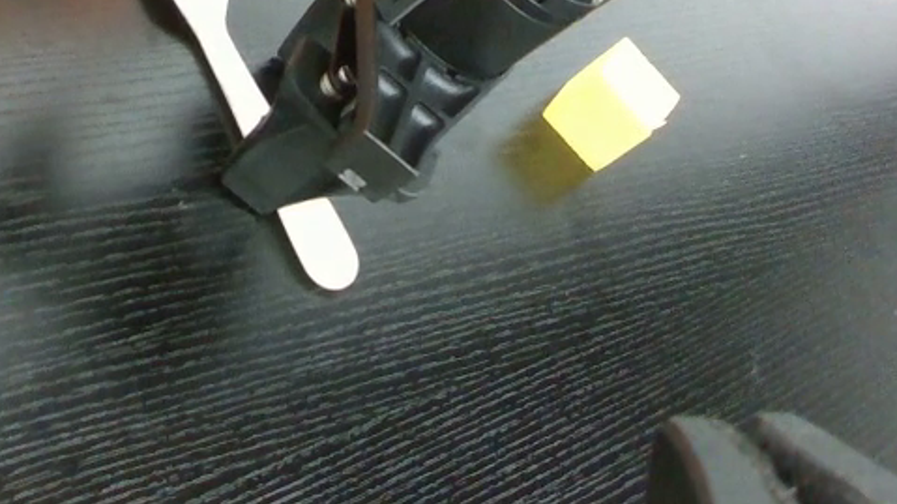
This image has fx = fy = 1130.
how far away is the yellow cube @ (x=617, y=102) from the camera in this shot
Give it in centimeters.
I'd say 47.9 centimeters.
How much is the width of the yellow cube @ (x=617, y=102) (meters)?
About 0.048 meters, judging by the image.
